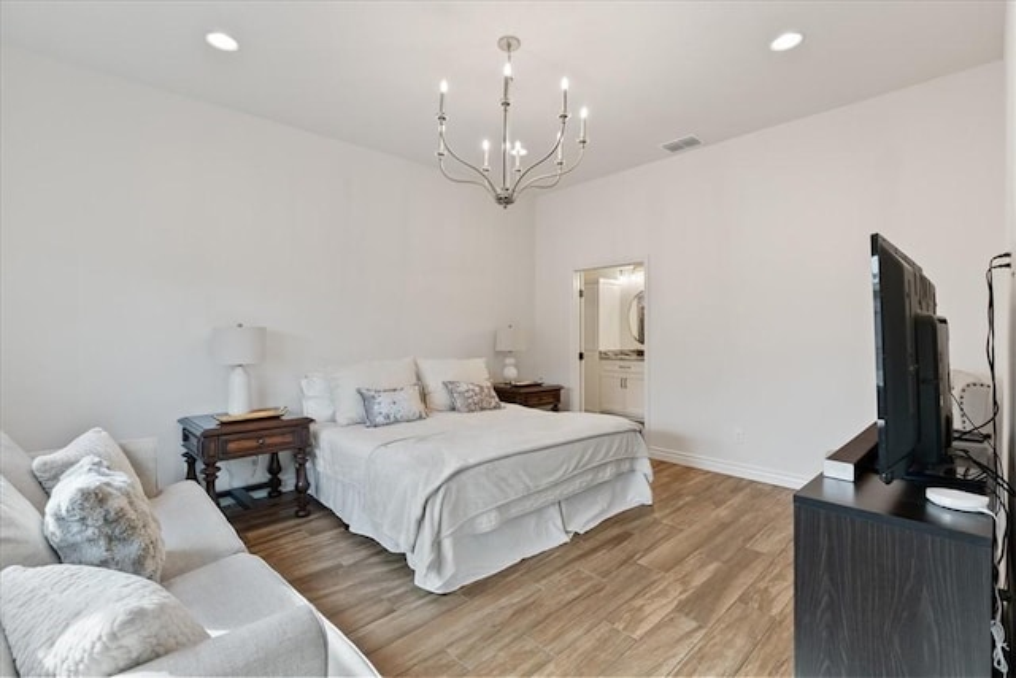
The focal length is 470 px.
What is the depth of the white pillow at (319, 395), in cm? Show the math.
Endpoints: (314, 373), (319, 423)
Actual size ≈ 38.9 cm
Apparent size = √((319 - 314)² + (423 - 373)²) = 50 px
Depth = focal length · actual size / apparent size = 470 · 38.9 / 50 = 365.7 cm
